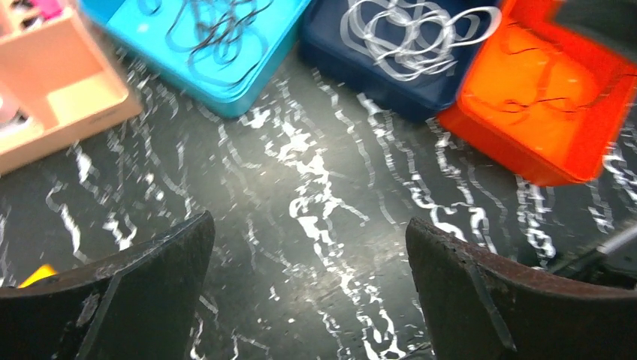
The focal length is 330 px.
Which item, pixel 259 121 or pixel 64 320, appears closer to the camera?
pixel 64 320

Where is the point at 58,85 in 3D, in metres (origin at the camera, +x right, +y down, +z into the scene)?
(-0.269, -0.103, 0.339)

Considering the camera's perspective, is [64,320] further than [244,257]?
No

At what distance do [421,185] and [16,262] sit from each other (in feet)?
1.450

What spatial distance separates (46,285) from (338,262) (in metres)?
0.320

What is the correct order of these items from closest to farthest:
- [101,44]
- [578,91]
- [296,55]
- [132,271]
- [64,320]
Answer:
[64,320], [132,271], [101,44], [296,55], [578,91]

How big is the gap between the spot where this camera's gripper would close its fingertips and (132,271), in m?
0.079

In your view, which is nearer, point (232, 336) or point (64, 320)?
point (64, 320)

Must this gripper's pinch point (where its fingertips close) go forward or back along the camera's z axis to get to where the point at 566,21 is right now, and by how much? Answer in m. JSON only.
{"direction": "forward", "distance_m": 0.042}

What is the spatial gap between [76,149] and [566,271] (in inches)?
23.34

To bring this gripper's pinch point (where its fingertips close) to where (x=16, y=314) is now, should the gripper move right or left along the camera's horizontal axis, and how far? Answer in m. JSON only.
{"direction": "left", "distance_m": 0.045}

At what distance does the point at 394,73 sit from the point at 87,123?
344 mm

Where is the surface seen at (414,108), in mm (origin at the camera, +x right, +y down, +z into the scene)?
(115, -85, 368)

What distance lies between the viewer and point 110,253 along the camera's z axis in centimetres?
33.7

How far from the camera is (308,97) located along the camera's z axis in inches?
15.15

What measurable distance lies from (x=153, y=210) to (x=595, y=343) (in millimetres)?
366

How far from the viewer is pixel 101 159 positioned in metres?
0.346

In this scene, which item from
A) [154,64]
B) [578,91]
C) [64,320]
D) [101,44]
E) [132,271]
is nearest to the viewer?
[64,320]

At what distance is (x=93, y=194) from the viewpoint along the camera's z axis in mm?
341

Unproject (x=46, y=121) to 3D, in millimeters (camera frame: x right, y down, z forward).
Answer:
(-259, -60, 312)

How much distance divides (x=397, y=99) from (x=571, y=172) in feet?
0.764

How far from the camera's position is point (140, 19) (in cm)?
36.4

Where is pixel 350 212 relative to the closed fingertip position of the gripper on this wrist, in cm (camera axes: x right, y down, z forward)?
(4.6, 1.6, 22.7)

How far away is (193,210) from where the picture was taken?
0.353m

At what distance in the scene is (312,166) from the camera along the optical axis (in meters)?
0.376

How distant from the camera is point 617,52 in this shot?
0.594 feet

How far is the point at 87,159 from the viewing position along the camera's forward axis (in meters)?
0.344
